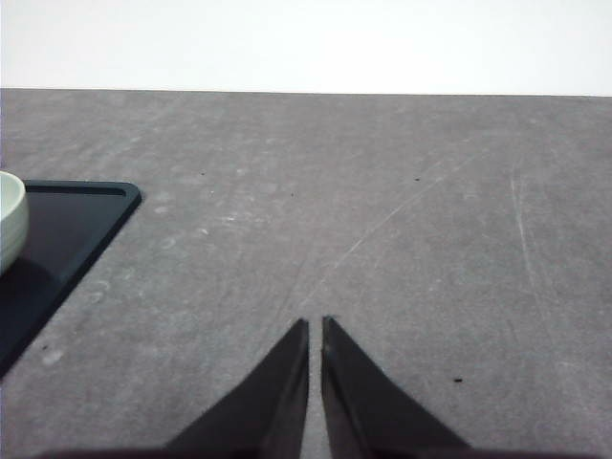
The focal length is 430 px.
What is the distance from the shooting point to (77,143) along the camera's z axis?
1.742 ft

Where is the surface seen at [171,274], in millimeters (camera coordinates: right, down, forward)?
(-107, 35, 325)

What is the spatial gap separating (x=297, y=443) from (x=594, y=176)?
47.7 cm

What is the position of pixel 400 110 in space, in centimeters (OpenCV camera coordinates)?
(12.5, -17.2, 62.9)

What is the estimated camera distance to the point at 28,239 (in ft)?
1.173

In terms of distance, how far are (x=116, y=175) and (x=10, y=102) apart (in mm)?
355

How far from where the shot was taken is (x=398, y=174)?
46.2 cm

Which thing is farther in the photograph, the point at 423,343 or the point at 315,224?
the point at 315,224

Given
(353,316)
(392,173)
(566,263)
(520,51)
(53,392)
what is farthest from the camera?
(520,51)

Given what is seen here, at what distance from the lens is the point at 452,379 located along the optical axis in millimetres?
248

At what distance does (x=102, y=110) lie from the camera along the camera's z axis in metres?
0.633

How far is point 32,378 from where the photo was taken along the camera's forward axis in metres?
0.250

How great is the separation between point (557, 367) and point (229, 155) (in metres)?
0.385

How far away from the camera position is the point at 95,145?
525mm

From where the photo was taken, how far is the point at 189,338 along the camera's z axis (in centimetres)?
27.5

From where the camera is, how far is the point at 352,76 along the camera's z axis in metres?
0.687

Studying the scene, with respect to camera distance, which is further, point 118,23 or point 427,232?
point 118,23

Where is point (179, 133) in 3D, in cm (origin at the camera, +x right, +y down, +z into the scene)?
(-17.3, -12.2, 55.8)

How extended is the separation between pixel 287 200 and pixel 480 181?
20.1cm

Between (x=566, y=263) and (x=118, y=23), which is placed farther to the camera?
(x=118, y=23)

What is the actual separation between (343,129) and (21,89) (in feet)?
1.832

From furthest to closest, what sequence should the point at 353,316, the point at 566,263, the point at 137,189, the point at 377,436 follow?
the point at 137,189 → the point at 566,263 → the point at 353,316 → the point at 377,436

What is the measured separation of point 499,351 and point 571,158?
328 millimetres
